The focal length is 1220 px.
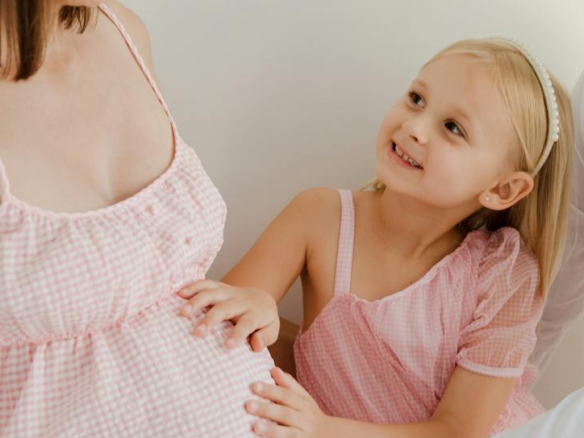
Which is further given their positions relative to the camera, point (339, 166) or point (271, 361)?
point (339, 166)

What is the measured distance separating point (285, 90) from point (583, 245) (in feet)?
1.84

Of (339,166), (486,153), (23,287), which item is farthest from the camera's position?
(339,166)

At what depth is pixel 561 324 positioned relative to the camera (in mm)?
2059

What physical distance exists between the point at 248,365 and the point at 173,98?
55 cm

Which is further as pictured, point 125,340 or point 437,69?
point 437,69

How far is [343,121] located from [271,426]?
0.67m

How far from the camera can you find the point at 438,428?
1.71m

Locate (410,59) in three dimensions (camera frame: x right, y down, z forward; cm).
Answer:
(20, -27, 203)

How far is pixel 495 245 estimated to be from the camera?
6.05ft

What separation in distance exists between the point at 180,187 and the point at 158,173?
0.04 metres

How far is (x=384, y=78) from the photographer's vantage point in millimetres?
2020

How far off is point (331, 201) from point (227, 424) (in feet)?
1.56

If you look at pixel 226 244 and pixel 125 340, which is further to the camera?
pixel 226 244

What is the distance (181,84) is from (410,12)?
15.5 inches

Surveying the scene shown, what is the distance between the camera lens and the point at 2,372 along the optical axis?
1.43 meters

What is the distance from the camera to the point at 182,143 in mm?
1597

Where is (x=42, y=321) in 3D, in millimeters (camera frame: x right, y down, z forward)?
(-278, 115, 1404)

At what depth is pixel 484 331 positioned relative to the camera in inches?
69.4

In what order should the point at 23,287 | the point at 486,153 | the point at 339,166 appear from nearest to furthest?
the point at 23,287 → the point at 486,153 → the point at 339,166

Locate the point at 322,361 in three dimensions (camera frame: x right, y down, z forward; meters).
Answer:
(0.05, 0.21, 1.80)

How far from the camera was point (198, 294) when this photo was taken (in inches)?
61.2

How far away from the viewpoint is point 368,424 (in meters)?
1.67
